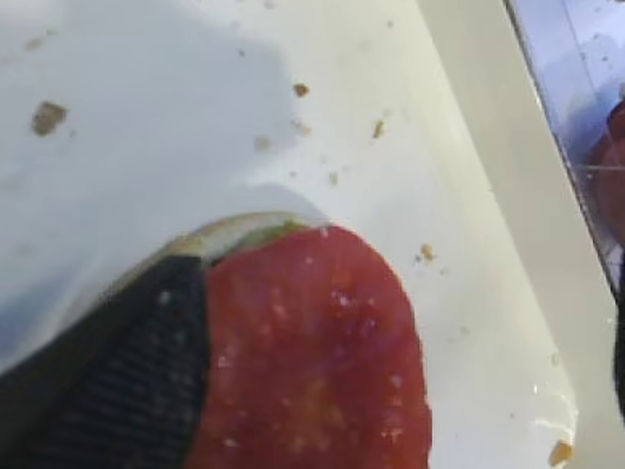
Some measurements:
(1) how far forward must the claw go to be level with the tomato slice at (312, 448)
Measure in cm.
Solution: 2.2 cm.
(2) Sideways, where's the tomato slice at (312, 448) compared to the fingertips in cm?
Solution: 2.0 cm left.
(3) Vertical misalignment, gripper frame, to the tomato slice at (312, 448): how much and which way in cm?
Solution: 4.8 cm down.
